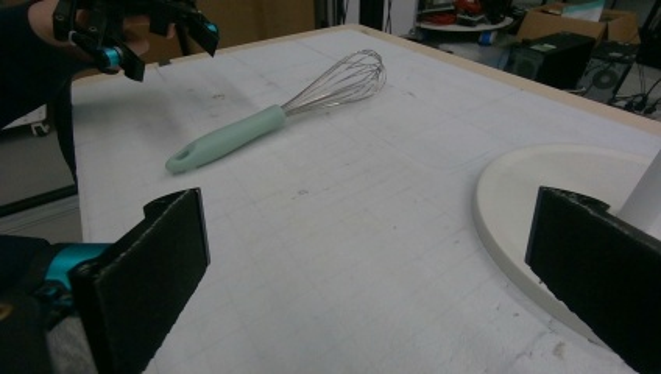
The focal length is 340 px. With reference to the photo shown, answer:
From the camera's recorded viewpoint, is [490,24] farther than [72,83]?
Yes

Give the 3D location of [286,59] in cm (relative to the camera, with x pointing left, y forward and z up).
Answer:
(7.3, 55.8, 20.9)

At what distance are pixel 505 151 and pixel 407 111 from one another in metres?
0.121

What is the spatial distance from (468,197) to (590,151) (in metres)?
0.129

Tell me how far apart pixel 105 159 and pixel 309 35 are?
0.467 meters

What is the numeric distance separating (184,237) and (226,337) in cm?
13.9

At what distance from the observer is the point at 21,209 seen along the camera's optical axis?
4.156 feet

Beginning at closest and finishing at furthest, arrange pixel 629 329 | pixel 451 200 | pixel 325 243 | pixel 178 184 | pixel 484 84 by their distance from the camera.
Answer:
pixel 629 329 → pixel 325 243 → pixel 451 200 → pixel 178 184 → pixel 484 84

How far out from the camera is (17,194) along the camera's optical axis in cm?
134.1

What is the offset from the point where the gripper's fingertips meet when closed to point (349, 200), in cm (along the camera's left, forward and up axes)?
(-0.7, 16.6, -0.5)

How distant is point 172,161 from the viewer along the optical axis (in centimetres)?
30.8

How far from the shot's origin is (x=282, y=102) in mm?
431

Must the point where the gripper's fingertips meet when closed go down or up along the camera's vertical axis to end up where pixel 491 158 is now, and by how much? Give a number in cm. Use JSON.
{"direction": "up", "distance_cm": 3.3}

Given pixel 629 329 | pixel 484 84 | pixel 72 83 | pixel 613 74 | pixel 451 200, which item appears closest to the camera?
pixel 629 329

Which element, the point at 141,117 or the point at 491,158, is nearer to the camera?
the point at 491,158

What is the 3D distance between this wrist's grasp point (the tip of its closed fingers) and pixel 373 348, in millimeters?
108

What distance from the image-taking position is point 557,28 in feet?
7.033

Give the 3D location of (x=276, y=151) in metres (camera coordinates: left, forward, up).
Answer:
(0.054, 0.340, 0.035)

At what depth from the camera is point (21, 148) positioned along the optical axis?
162.7 centimetres

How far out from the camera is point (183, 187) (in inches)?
11.80

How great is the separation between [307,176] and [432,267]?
0.444 ft

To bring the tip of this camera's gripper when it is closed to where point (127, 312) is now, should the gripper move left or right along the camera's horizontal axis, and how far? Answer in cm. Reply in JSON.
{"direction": "left", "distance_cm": 4.3}

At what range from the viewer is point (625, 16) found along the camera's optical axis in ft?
7.179

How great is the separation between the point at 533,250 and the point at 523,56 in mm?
1752

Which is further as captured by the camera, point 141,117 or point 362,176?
point 141,117

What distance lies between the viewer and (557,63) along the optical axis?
1480mm

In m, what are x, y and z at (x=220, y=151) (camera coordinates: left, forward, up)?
(0.104, 0.323, 0.033)
